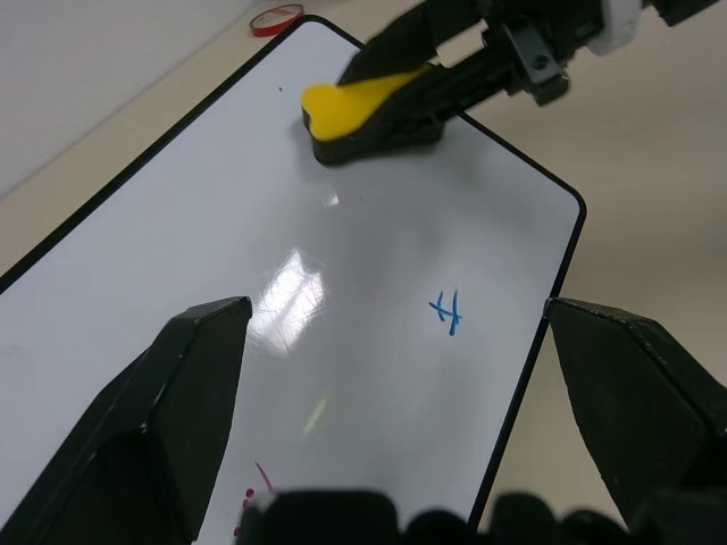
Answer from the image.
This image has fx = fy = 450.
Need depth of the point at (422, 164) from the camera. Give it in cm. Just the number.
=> 24
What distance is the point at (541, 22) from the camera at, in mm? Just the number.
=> 166
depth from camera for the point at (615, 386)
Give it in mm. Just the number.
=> 77
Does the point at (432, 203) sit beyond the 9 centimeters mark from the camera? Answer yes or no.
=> Yes
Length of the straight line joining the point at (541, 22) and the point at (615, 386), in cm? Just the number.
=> 15
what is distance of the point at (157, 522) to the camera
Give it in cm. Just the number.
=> 7
